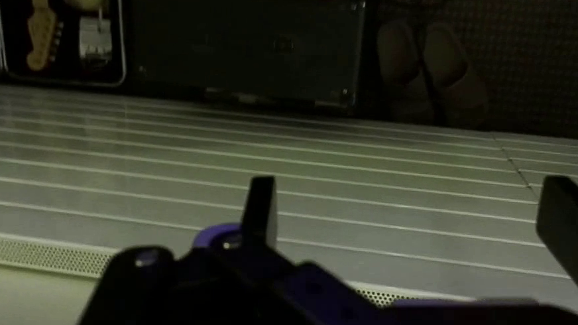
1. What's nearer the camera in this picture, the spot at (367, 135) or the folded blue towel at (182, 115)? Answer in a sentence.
I don't see a folded blue towel.
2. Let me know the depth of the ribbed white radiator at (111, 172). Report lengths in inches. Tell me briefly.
Somewhere near 31.7 inches.
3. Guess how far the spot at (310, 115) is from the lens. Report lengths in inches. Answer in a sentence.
It's 49.7 inches away.
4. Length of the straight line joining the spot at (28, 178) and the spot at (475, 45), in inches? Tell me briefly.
About 42.0 inches.
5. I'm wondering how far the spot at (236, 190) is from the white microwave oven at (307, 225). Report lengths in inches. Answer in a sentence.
I can't find the white microwave oven in this picture.
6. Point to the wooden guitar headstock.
(42, 36)
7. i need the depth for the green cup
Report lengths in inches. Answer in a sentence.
I can't spot any green cup.
